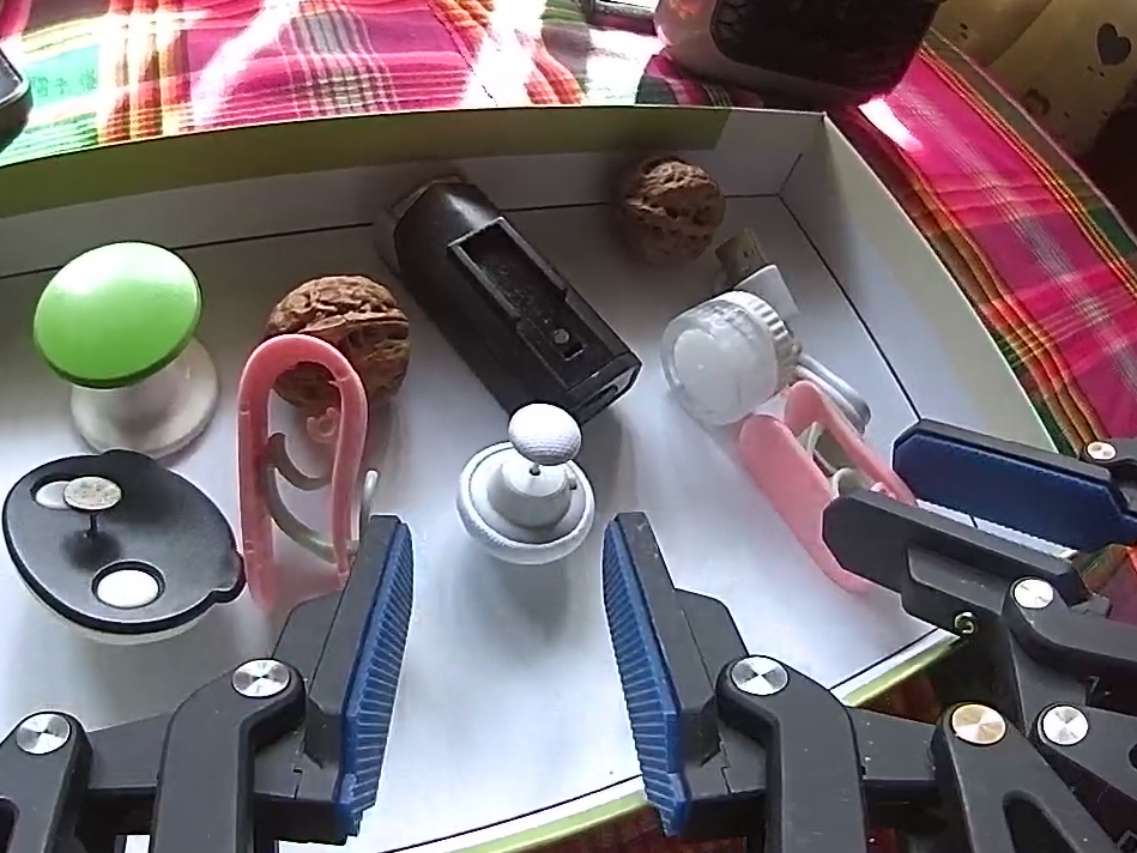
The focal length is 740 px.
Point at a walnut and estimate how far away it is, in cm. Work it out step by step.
Position in the image: (673, 201)
Endpoints: (672, 157), (672, 264)
Apparent size = 264 - 157 = 107 px
Physical size ≈ 2.8 cm
Distance from the camera = focal length · physical size / apparent size = 740 · 2.8 / 107 = 19.4 cm
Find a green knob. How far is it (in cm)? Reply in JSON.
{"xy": [121, 309], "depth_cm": 12.3}
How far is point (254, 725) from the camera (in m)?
0.069
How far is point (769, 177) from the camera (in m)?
0.220
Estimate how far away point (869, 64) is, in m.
0.254
